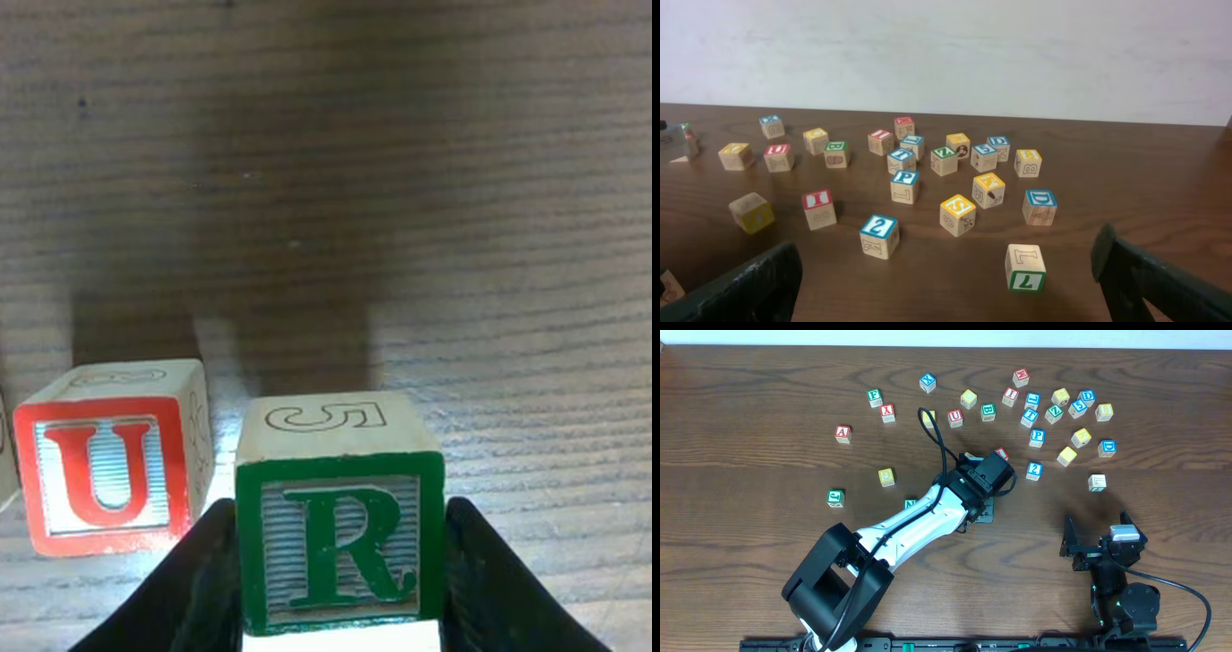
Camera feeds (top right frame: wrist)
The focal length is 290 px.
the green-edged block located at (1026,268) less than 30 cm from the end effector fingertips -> yes
